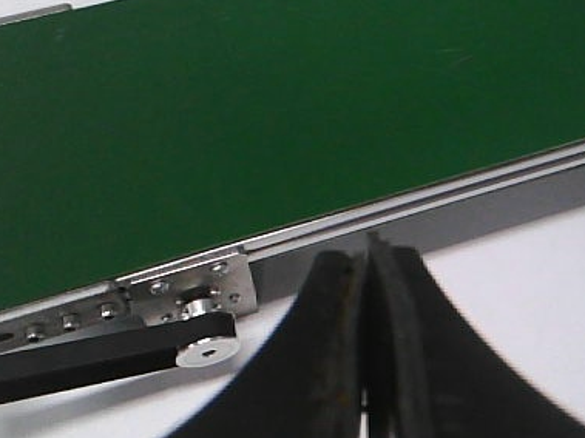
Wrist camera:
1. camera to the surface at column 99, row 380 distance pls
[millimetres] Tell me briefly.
Estimated at 330 mm.
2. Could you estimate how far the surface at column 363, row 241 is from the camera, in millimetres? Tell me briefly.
Maybe 346 mm.
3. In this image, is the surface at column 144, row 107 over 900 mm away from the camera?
no
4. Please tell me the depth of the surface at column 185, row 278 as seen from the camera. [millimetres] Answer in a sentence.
The surface at column 185, row 278 sits about 323 mm away.
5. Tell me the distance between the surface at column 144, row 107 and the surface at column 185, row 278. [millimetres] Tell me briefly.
84 mm or so.
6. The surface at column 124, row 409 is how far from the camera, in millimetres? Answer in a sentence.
The depth is 362 mm.
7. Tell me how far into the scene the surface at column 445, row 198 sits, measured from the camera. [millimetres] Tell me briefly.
About 328 mm.
